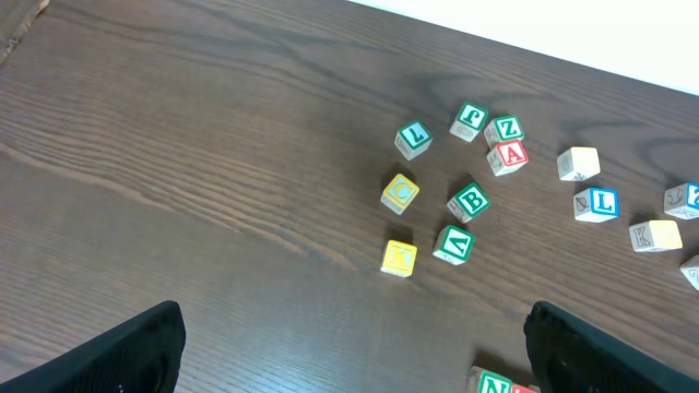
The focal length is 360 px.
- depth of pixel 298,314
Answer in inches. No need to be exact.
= 15
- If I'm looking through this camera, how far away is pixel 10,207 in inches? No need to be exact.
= 16
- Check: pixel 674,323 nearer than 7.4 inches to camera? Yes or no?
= no
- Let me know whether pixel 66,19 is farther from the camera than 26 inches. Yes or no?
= no
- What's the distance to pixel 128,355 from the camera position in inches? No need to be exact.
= 3
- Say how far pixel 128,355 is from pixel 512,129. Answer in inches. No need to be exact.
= 17
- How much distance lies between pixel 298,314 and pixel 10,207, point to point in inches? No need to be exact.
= 14
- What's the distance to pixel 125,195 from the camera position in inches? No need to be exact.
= 16
